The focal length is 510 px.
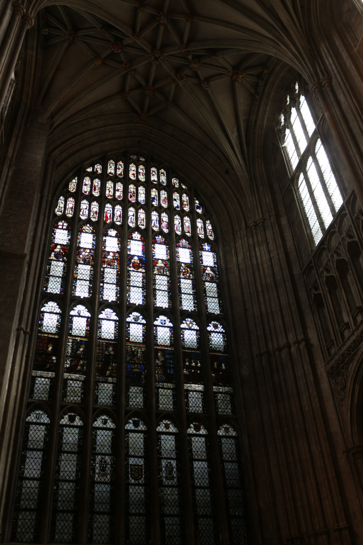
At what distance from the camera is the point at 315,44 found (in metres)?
12.6

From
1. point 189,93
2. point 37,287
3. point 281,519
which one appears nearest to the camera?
point 281,519

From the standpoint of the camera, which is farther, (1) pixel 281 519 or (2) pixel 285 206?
(2) pixel 285 206

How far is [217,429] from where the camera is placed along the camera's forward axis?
12180 millimetres

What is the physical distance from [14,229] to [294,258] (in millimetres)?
7205

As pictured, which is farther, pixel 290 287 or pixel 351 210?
pixel 290 287

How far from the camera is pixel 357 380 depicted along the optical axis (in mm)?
10266

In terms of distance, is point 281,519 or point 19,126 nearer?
point 281,519

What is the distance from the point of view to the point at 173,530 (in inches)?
416

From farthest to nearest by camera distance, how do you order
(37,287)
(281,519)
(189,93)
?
(189,93), (37,287), (281,519)

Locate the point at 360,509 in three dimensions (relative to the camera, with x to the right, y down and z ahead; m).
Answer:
(3.32, 4.41, 9.47)

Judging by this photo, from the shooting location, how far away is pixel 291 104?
15453 mm

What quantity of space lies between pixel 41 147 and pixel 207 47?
5.73 metres

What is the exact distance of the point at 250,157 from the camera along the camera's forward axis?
54.1 feet

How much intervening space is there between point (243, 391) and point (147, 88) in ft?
33.1

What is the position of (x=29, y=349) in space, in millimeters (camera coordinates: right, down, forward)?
(-3566, 1789, 11914)

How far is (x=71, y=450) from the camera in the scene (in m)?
11.0

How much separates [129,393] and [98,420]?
1004mm

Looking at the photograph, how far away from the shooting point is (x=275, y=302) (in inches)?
521

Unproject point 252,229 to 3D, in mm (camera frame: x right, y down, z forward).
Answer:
(2102, -1269, 15125)

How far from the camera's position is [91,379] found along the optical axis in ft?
39.6

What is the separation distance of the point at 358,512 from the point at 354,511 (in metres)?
0.17

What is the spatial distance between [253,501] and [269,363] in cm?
317
